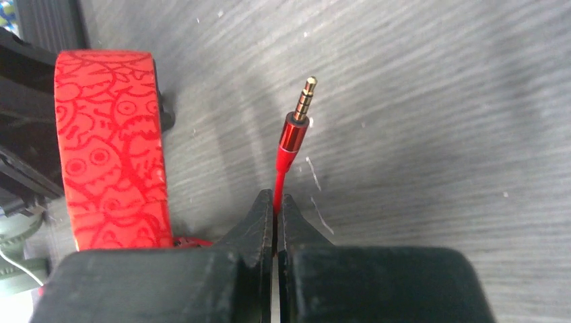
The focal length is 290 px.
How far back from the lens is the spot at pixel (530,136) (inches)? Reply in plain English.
The spot at pixel (530,136) lies at roughly 3.6 inches from the camera.

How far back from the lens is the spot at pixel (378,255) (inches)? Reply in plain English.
The spot at pixel (378,255) lies at roughly 1.3 inches from the camera.

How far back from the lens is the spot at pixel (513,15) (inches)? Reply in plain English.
The spot at pixel (513,15) lies at roughly 3.6 inches from the camera.

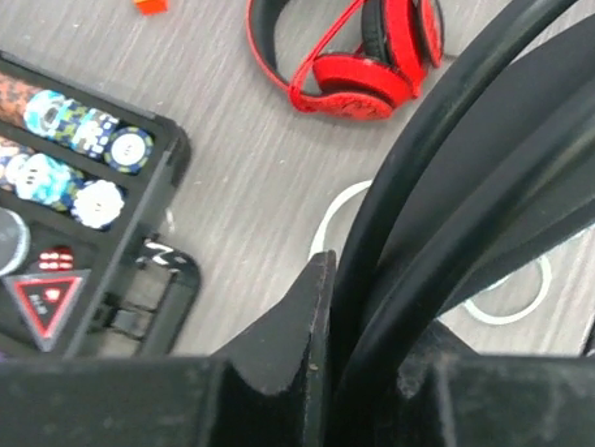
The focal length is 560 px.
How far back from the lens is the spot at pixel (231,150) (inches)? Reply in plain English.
The spot at pixel (231,150) lies at roughly 20.8 inches from the camera.

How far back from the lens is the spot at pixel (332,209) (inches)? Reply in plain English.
The spot at pixel (332,209) lies at roughly 19.4 inches from the camera.

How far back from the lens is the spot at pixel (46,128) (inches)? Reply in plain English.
The spot at pixel (46,128) lies at roughly 19.7 inches from the camera.

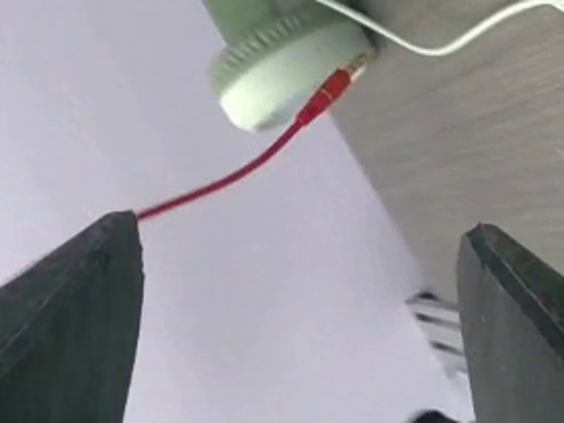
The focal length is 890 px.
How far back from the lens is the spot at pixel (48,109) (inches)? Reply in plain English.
The spot at pixel (48,109) lies at roughly 29.9 inches from the camera.

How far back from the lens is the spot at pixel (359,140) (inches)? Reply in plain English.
The spot at pixel (359,140) lies at roughly 26.8 inches from the camera.

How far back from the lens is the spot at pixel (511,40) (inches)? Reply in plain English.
The spot at pixel (511,40) lies at roughly 15.6 inches from the camera.

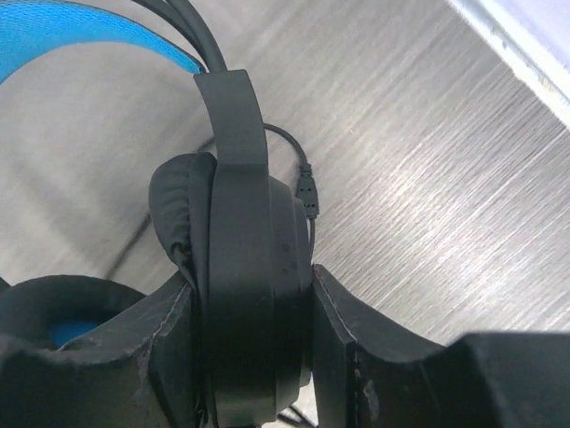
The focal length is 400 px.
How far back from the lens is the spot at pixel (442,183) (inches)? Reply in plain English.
The spot at pixel (442,183) lies at roughly 10.6 inches from the camera.

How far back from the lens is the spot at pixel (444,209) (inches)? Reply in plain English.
The spot at pixel (444,209) lies at roughly 10.6 inches from the camera.

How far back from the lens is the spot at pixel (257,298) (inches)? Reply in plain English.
The spot at pixel (257,298) lies at roughly 4.4 inches from the camera.

